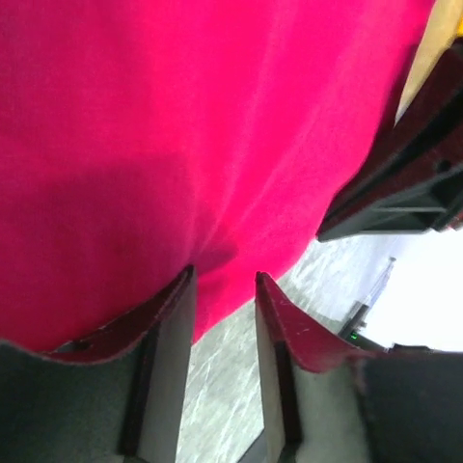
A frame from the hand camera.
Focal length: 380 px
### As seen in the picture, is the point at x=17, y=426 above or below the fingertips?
below

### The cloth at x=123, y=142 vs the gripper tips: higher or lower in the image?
higher

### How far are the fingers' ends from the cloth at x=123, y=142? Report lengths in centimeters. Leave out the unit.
7.4

